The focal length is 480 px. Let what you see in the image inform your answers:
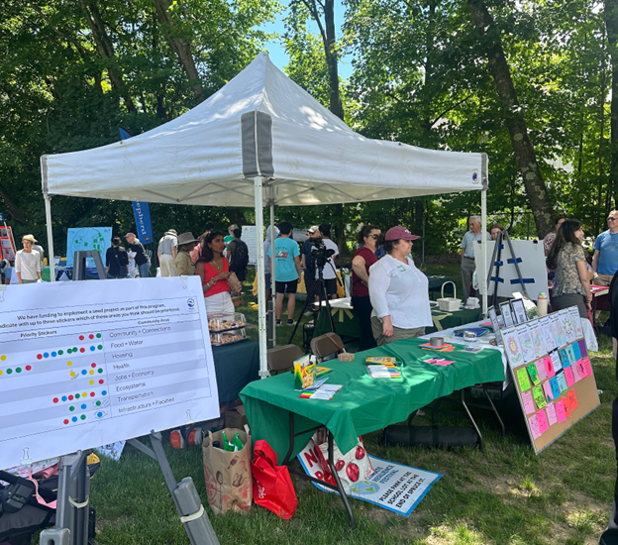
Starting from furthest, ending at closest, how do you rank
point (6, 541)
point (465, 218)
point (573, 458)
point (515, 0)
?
point (465, 218) > point (515, 0) > point (573, 458) > point (6, 541)

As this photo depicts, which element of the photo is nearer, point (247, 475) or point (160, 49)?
point (247, 475)

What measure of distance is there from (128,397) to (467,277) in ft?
23.9

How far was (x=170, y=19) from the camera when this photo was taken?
487 inches

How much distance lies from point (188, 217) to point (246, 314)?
8864 mm

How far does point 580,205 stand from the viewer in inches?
408

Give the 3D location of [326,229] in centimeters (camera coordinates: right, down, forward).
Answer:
(26, -65, 723)

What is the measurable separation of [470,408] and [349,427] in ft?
7.11

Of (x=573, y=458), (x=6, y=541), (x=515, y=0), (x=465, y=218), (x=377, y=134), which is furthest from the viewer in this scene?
(x=465, y=218)

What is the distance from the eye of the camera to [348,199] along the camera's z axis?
5.62m

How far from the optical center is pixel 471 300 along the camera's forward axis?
209 inches

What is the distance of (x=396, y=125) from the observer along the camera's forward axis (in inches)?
496

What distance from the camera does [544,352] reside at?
11.5 feet

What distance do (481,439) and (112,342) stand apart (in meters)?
2.64

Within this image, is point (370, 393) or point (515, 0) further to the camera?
point (515, 0)

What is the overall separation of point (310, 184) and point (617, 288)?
3.44 meters

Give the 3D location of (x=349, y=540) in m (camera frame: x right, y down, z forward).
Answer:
(0.19, 1.29, 2.31)

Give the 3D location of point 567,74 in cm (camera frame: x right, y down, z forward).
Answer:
(504, -384, 937)

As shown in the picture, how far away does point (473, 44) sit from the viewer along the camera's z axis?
27.9 feet

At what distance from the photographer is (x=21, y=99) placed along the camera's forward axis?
19.0m

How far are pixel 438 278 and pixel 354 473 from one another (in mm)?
5600

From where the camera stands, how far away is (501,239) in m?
4.89
